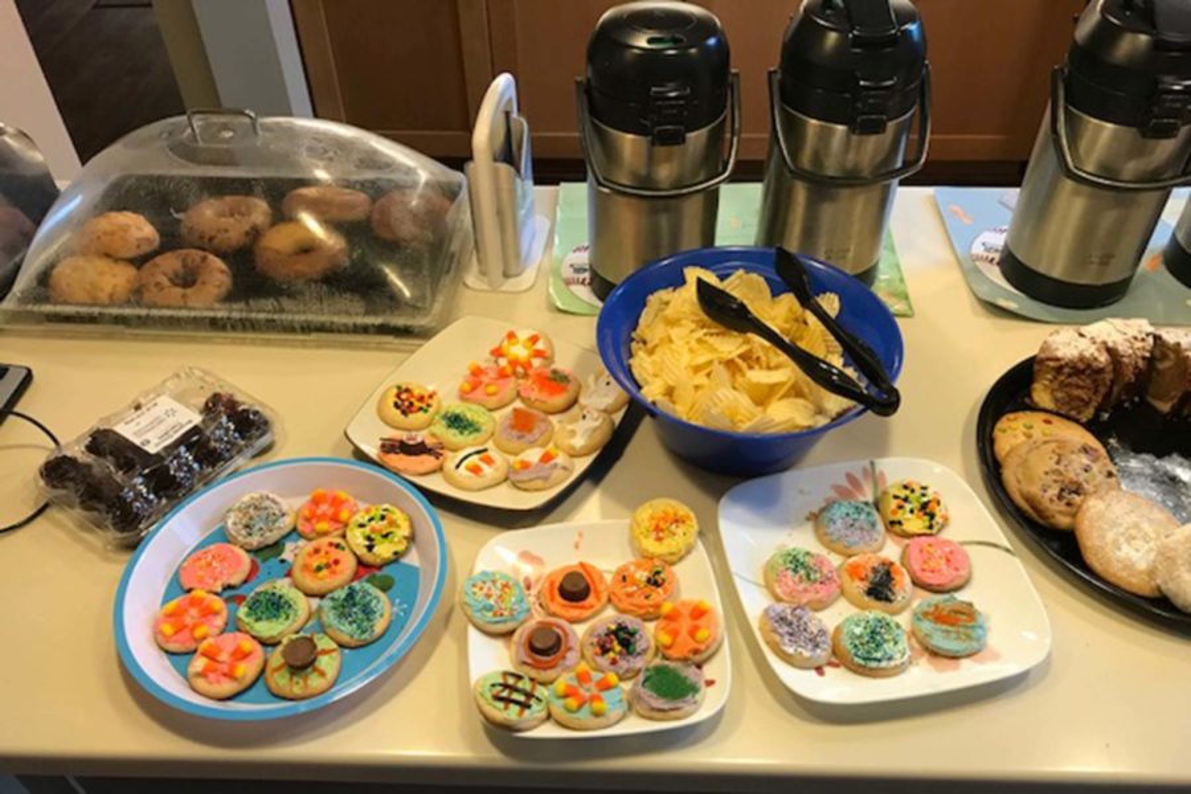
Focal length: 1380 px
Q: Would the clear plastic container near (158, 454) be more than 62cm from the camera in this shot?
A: yep
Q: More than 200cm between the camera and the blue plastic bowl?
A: nope
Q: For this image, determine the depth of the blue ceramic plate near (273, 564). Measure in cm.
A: 120.0cm
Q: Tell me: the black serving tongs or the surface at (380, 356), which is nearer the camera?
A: the black serving tongs
